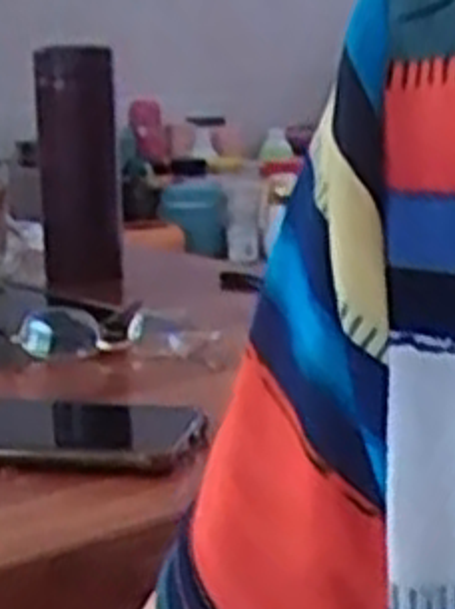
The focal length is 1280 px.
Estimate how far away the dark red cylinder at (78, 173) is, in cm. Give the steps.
Opposite edges: (71, 44), (85, 297)
Real span ≈ 20.5 cm
Apparent span = √((85 - 71)² + (297 - 44)²) = 253 px
Depth = focal length × real span / apparent span = 1280 × 20.5 / 253 = 103.7 cm
